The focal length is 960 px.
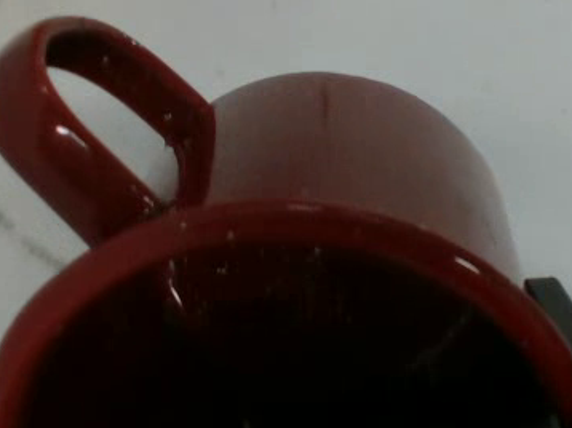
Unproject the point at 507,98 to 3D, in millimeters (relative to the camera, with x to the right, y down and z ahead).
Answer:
(74, -39, 318)

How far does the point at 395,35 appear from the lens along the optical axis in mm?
326

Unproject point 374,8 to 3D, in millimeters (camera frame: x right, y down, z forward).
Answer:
(30, -70, 327)

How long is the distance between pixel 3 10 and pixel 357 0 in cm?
13.0

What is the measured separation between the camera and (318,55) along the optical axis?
333 millimetres

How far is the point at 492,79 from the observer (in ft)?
1.04

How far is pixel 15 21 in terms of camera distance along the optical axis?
36.2 cm

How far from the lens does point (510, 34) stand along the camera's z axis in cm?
31.6

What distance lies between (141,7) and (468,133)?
0.12 metres

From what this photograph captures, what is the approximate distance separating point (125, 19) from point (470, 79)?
124 millimetres

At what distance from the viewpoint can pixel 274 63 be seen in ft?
1.11

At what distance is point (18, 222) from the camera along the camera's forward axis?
0.37 metres

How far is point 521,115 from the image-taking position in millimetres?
317

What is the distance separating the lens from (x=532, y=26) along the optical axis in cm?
31.4

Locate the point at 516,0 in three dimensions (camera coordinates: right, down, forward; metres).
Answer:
(0.076, -0.070, 0.314)
